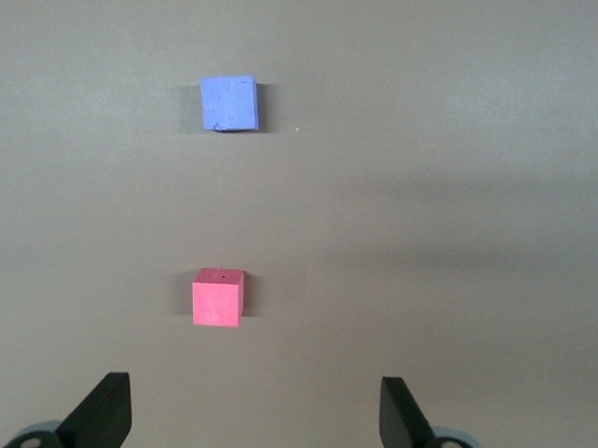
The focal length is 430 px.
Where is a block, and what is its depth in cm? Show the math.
Location: (229, 98)
Edge pixels: (228, 77), (231, 131)
Apparent size = √((231 - 228)² + (131 - 77)²) = 54 px
Real size ≈ 6.0 cm
Distance from the camera = focal length × real size / apparent size = 430 × 6.0 / 54 = 47.8 cm
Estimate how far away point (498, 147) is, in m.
0.56
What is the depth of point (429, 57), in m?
0.53
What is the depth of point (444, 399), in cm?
64.1
